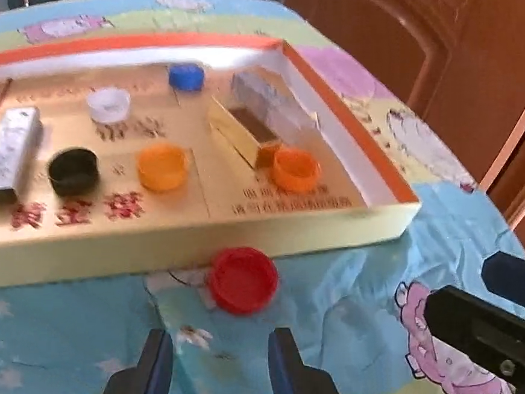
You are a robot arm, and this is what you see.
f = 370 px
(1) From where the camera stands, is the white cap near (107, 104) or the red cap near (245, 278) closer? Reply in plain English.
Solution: From the camera's viewpoint, the closer of the white cap near (107, 104) and the red cap near (245, 278) is the red cap.
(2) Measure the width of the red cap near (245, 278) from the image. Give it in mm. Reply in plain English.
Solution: The width across the red cap near (245, 278) works out to 32 mm.
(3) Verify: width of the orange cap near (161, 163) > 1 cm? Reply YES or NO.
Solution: YES
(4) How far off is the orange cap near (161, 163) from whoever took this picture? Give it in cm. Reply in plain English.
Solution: From the lens, the orange cap near (161, 163) is about 21 cm away.
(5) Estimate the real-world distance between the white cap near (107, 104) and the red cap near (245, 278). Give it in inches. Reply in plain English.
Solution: Straight-line distance, the white cap near (107, 104) to the red cap near (245, 278): 6 in.
